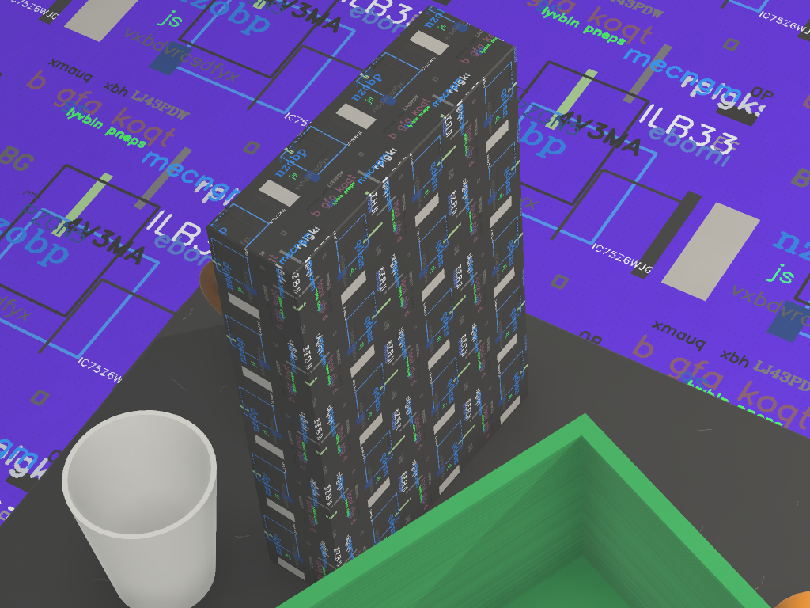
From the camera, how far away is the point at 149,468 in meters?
1.38

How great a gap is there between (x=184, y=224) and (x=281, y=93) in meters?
0.22

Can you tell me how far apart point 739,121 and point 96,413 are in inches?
56.62

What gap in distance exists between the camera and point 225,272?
1195 mm

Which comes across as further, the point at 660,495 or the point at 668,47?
the point at 668,47

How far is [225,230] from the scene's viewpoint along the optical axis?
1.17m

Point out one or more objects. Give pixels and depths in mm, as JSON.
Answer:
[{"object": "cup", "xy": [147, 495], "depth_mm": 1398}]

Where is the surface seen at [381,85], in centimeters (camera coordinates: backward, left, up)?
(-122.4, 1.1, 10.7)

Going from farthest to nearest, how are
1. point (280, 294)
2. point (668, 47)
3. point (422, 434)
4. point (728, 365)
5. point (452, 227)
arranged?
point (668, 47) > point (728, 365) > point (422, 434) > point (452, 227) > point (280, 294)

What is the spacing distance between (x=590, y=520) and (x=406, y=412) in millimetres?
118

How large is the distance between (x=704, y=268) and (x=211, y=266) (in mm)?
1269

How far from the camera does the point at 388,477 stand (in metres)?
1.35

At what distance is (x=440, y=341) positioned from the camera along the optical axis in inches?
52.17

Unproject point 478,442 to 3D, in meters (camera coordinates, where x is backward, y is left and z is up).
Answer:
(-1.435, -0.042, -0.080)

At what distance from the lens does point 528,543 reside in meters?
1.34

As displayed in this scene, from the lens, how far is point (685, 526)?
1262mm

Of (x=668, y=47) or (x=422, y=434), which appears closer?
(x=422, y=434)

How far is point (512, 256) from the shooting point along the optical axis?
4.435ft
